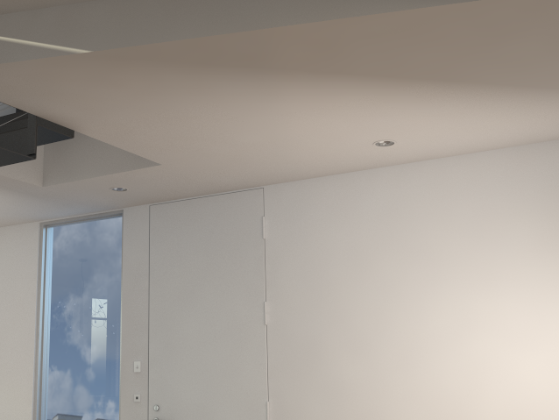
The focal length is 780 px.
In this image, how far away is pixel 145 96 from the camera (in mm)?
3327

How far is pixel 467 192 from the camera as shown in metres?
4.30

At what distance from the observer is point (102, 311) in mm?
5409

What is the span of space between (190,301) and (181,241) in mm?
405

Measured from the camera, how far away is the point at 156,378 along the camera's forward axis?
16.4ft

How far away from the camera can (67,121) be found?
3.60m

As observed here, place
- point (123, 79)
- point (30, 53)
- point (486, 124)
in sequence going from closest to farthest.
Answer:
point (30, 53)
point (123, 79)
point (486, 124)

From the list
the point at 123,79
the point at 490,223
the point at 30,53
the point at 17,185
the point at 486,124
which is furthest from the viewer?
the point at 17,185

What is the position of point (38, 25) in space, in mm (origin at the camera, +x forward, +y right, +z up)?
(2930, -918, 703)

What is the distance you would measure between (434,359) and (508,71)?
1.70 meters

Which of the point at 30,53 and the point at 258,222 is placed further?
the point at 258,222

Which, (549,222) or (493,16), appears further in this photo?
(549,222)

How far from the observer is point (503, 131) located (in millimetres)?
3960

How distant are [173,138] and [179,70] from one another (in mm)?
880

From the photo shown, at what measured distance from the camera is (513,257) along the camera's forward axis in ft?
13.5

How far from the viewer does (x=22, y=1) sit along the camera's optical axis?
114 inches

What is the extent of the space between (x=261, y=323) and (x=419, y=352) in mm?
990

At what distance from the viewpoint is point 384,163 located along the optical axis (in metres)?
4.48

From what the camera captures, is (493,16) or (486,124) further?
(486,124)

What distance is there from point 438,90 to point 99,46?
1.45 meters

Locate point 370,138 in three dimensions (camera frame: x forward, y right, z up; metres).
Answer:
(4.00, 0.46, 0.37)

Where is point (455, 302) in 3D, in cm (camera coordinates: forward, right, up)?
(422, 94, -50)

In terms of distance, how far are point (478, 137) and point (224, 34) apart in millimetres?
1784
